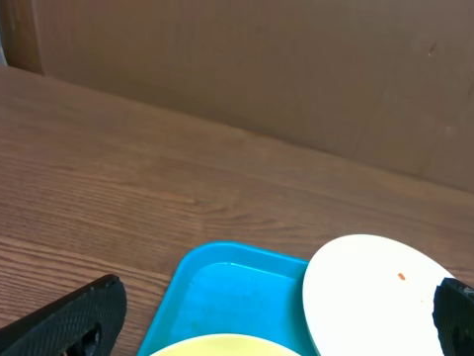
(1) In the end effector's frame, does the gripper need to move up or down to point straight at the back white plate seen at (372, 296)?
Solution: down
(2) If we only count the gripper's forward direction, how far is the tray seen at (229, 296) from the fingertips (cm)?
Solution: 13.9
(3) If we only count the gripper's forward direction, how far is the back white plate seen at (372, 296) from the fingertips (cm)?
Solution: 16.3
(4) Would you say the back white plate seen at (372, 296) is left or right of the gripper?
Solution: right
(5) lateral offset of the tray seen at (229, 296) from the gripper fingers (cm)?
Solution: left by 4.4
